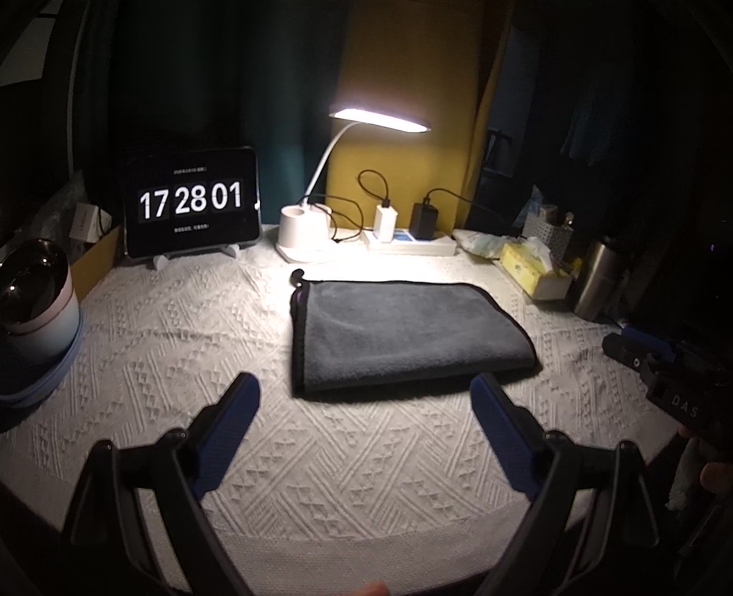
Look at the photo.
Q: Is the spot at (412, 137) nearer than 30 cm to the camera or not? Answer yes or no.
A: No.
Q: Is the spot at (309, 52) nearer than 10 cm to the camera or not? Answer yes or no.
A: No.
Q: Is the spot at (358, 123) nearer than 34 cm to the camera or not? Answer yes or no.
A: No.
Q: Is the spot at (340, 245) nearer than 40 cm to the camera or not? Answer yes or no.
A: No.
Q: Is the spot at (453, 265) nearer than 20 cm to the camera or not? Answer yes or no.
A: No.
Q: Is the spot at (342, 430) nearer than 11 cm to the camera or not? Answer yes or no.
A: No.
